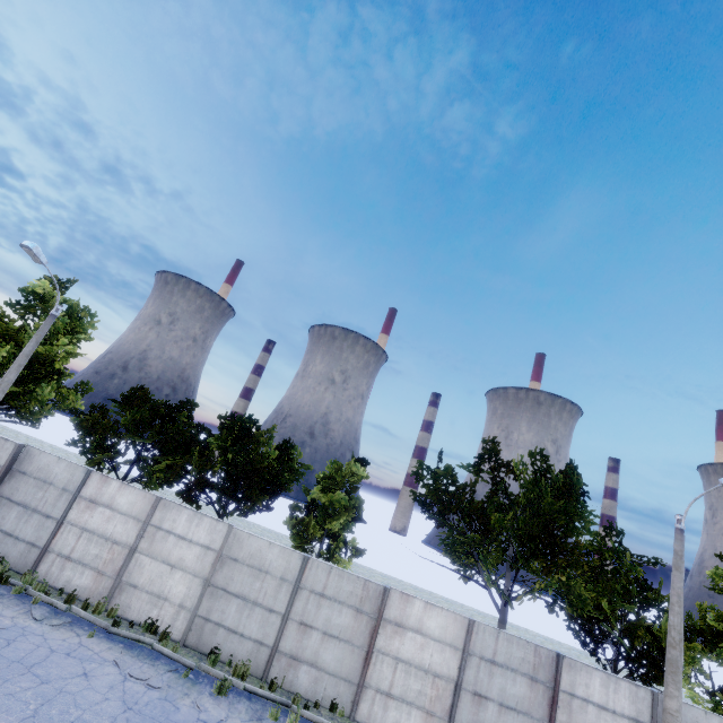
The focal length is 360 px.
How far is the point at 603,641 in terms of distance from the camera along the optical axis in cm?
1672

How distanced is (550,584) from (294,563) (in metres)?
9.36

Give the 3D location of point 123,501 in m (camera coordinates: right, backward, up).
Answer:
(-8.63, -13.12, -5.06)

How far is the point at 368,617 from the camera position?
1182 cm

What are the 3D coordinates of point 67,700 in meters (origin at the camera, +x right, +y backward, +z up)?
(-6.56, -8.06, -7.57)

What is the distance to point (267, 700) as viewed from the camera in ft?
34.4

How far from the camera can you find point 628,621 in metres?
16.3

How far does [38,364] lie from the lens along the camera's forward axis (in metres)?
18.1

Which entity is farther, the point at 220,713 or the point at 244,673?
the point at 244,673

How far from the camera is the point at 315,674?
37.3 ft

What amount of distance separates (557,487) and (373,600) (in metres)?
9.72

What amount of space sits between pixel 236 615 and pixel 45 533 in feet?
24.4

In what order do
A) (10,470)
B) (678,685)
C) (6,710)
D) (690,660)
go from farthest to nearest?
(690,660) → (10,470) → (678,685) → (6,710)

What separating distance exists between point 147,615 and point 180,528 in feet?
8.83

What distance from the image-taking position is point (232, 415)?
1916 cm

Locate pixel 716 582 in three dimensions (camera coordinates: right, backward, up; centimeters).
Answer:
(1501, -1527, -933)

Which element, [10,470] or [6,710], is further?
[10,470]

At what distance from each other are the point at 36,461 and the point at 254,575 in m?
9.37

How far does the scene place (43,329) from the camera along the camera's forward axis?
1406cm

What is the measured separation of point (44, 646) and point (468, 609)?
33072 millimetres

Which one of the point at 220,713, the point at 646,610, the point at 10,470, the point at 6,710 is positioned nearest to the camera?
the point at 6,710

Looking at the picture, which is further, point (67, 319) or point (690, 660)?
point (67, 319)

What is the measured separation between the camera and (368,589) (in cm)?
1205
